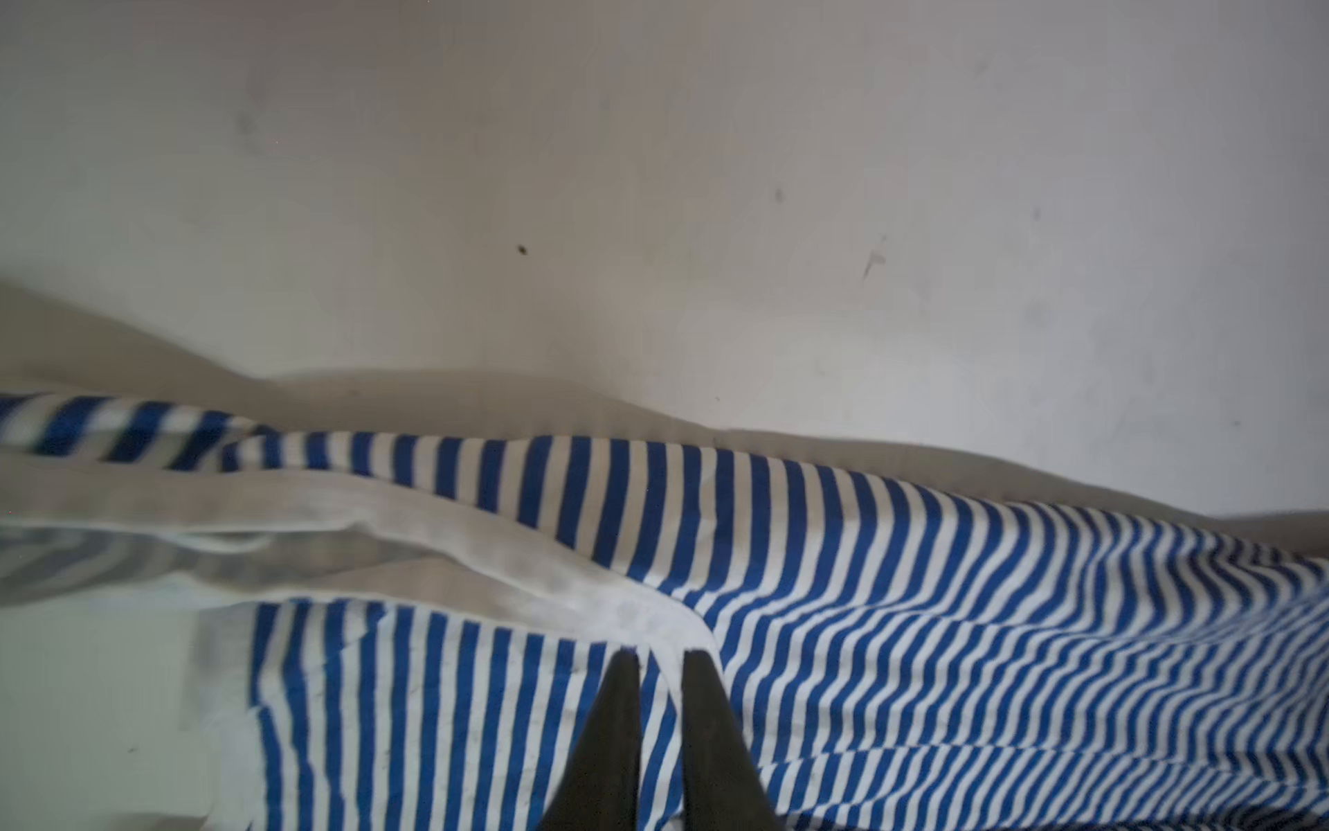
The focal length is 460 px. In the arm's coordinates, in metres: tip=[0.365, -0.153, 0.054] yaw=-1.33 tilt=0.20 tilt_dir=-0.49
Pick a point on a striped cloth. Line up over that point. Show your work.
Striped cloth: at (985, 665)
Going straight down, the gripper lands at: (645, 598)
Error right in the picture ~ 0.120 m
Error up in the picture ~ -0.050 m
Picture right, in the arm's axes = (cos(yaw), sin(yaw)) = (cos(-1.33), sin(-1.33)) = (0.238, -0.971)
Picture up, in the arm's axes = (-sin(yaw), cos(yaw)) = (0.971, 0.238)
Move = error right * picture right + error up * picture up = 0.120 * (0.238, -0.971) + (-0.050) * (0.971, 0.238) = (-0.020, -0.128) m
New position = tip + move = (0.365, -0.153) + (-0.020, -0.128) = (0.345, -0.281) m
Length of the move = sqrt((-0.020)**2 + (-0.128)**2) = 0.130 m
Lined up before the move (within 0.02 m)? 0.130 >= 0.02, so no
